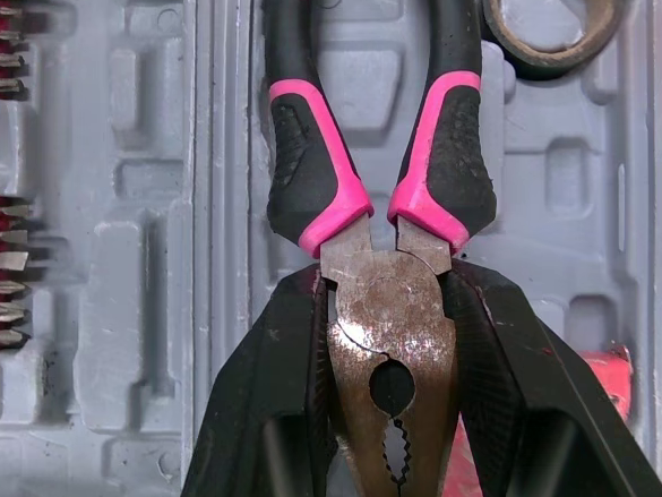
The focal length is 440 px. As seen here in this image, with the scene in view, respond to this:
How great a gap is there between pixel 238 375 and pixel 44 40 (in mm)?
134

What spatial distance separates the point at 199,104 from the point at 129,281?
5.5 cm

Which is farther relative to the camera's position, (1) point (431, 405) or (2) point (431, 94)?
(2) point (431, 94)

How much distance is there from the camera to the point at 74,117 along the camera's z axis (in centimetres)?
13.7

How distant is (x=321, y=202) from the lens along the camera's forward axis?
0.290ft

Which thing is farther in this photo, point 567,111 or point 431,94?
point 567,111

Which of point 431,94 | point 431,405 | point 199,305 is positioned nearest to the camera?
point 431,405

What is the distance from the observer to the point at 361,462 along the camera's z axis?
7.8cm

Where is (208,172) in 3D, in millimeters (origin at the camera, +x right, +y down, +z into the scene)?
(-35, -22, 125)

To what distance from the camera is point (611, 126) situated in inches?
4.88

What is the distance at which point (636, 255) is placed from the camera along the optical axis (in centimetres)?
12.0

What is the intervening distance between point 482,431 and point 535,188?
0.083 metres

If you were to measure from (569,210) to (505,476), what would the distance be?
3.52 inches

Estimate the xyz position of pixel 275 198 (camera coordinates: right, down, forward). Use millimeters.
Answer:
(-12, -11, 94)

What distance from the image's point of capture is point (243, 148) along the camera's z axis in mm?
128

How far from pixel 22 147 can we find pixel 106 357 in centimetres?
6.9

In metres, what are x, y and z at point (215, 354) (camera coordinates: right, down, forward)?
(-0.033, 0.030, 0.127)

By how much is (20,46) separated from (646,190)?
19.0cm

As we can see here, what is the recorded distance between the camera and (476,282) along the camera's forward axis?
0.257 feet

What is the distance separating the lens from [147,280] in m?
0.131

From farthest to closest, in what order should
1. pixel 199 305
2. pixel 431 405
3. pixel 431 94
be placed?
pixel 199 305
pixel 431 94
pixel 431 405

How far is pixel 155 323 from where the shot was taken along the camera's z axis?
0.429ft

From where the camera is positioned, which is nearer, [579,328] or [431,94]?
[431,94]
